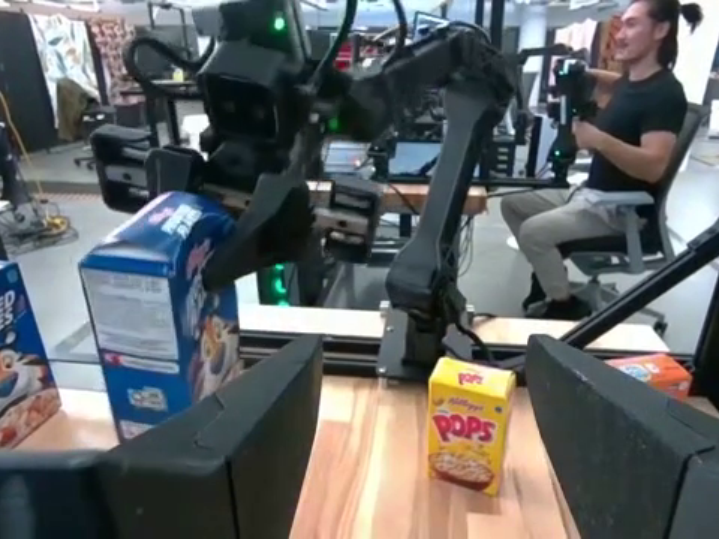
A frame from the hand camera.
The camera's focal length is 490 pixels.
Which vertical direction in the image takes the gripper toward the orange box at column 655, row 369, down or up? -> Down.
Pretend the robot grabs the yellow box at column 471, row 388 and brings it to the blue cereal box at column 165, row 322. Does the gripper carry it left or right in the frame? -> Left.
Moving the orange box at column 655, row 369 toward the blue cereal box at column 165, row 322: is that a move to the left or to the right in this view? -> Left.
